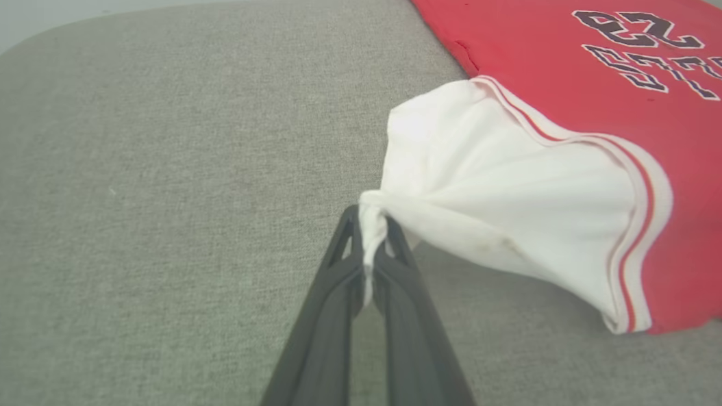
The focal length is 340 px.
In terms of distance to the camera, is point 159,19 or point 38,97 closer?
point 38,97

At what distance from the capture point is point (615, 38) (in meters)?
0.25

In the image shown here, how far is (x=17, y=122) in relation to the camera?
9.01 inches

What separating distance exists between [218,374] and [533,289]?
5.33 inches

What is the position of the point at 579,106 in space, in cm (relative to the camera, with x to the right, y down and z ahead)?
(13.4, -5.9, 19.4)

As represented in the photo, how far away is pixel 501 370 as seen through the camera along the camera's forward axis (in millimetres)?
132

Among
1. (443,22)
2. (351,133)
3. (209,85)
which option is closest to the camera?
(351,133)

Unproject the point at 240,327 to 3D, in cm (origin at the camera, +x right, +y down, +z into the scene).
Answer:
(-5.0, 5.1, 14.3)

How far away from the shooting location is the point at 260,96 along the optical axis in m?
0.22

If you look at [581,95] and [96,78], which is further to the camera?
[96,78]

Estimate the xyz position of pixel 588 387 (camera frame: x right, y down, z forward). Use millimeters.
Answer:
(90, 73, 128)

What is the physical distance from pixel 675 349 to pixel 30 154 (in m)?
0.36

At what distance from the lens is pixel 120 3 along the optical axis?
47.6 centimetres

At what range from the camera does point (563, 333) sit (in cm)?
13.7

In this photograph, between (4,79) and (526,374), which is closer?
(526,374)

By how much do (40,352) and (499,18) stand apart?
1.200 feet

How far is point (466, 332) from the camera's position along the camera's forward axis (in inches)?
5.45

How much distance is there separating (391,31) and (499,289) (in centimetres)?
22.8

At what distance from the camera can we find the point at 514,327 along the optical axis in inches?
5.46

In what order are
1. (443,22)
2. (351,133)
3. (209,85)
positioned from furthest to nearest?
(443,22)
(209,85)
(351,133)

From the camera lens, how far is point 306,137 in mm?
200

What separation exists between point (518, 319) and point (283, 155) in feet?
0.47

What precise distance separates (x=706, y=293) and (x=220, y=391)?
21.1 centimetres
